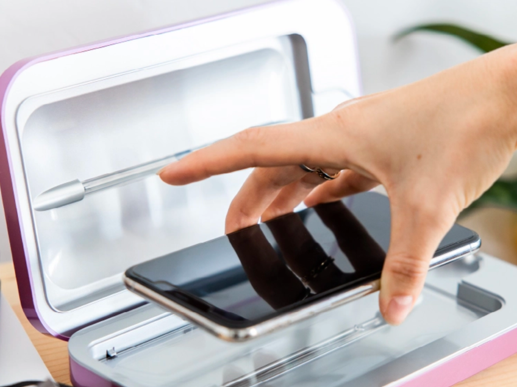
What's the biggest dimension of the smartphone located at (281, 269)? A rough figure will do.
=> 14 centimeters.
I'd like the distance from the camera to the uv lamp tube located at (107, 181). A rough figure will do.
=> 43 centimeters.
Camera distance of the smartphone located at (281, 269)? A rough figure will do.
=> 40 centimeters.
